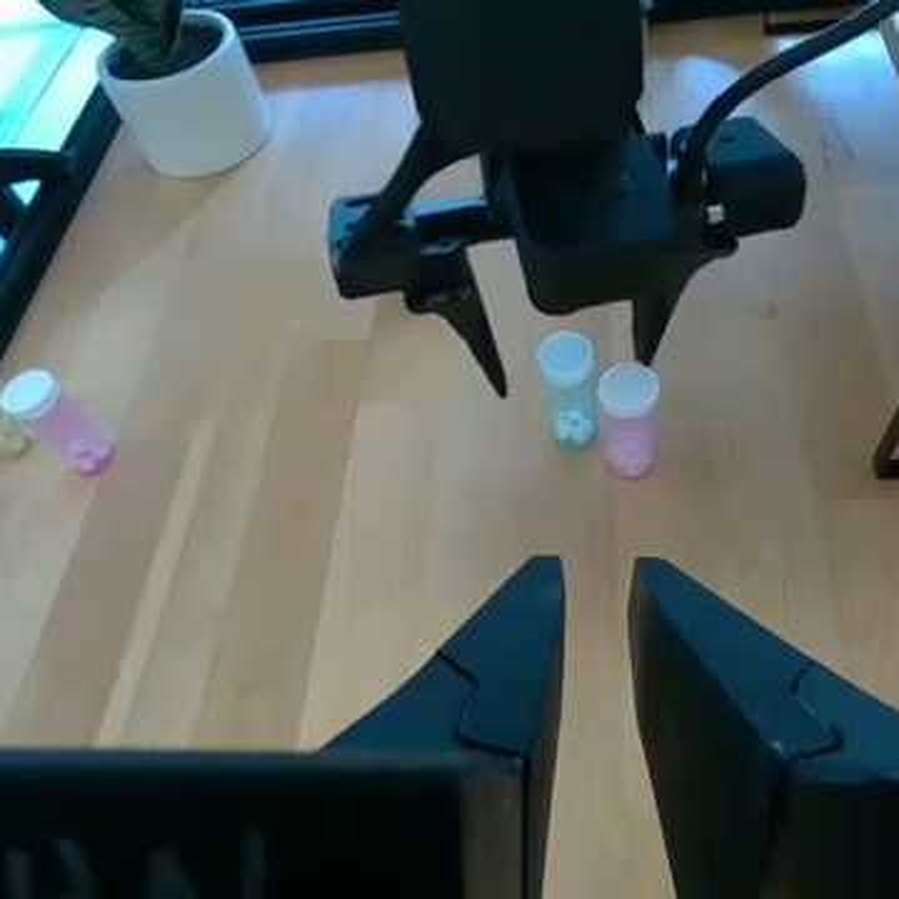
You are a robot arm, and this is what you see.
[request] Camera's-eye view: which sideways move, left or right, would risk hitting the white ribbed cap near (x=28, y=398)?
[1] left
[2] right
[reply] 1
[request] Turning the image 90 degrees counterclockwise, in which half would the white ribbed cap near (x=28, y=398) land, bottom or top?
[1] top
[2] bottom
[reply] 2
